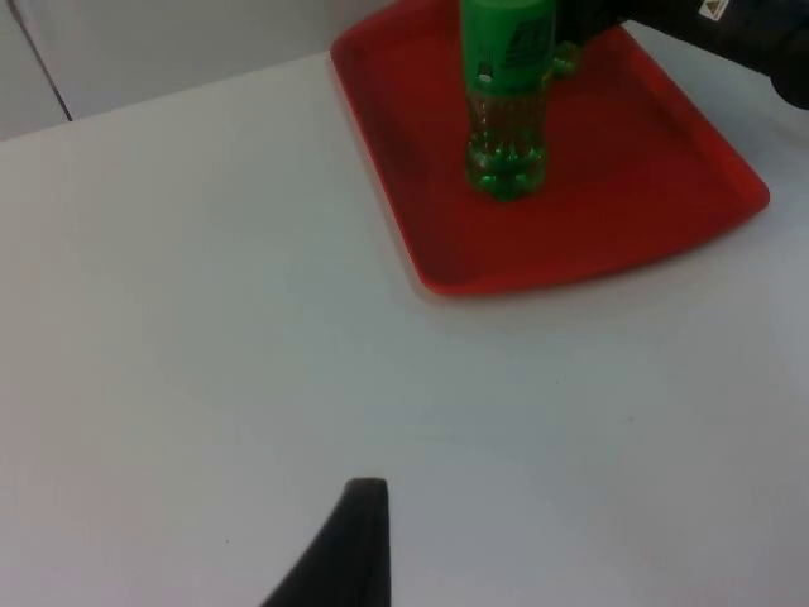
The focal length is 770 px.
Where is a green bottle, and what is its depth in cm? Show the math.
Pixel: (507, 37)
Opposite edges: (468, 99), (546, 99)
Span in pixels = 546 - 468 = 78 px
Physical span ≈ 5.3 cm
Depth = focal length · physical span / span in pixels = 770 · 5.3 / 78 = 52.3 cm
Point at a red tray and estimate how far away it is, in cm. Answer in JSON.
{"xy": [645, 183], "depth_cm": 58.2}
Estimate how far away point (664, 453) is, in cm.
44.3
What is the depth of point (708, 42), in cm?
52.6
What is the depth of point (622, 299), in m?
0.518
